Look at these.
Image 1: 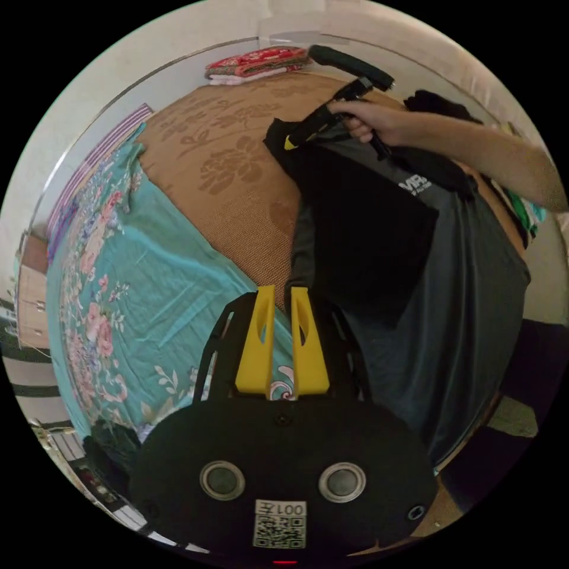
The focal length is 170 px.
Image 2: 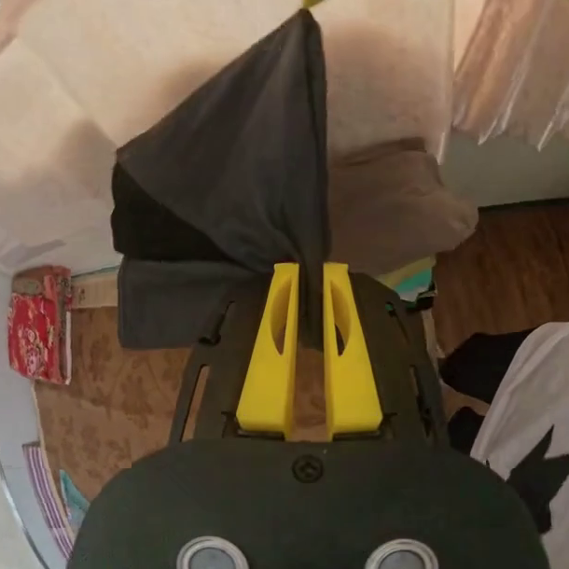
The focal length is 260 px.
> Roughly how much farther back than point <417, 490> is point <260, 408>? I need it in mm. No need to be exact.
26 mm.
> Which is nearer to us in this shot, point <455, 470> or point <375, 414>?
Point <455, 470>.
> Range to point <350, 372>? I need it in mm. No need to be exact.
74 mm.
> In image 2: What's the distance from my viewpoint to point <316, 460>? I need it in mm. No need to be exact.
51 mm.
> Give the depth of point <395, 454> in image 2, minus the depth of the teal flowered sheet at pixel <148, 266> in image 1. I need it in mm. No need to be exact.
-183 mm.
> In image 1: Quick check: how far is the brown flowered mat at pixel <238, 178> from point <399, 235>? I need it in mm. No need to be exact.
290 mm.
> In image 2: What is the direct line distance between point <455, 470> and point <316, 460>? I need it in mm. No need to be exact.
33 mm.
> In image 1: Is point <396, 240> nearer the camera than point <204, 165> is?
Yes.
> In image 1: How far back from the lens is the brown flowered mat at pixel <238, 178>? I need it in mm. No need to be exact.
261 mm.
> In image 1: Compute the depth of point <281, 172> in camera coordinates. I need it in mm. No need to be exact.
258 mm.
